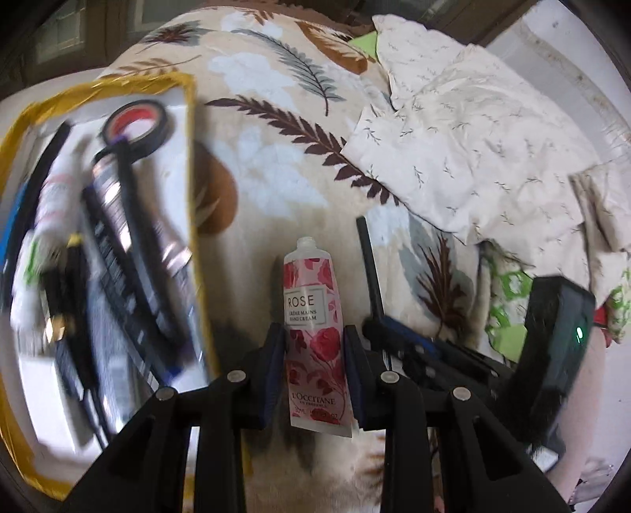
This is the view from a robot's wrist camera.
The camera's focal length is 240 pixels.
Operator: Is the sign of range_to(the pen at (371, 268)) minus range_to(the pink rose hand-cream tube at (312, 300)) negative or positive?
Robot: Positive.
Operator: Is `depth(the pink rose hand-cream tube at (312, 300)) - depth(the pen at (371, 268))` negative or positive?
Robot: Negative.
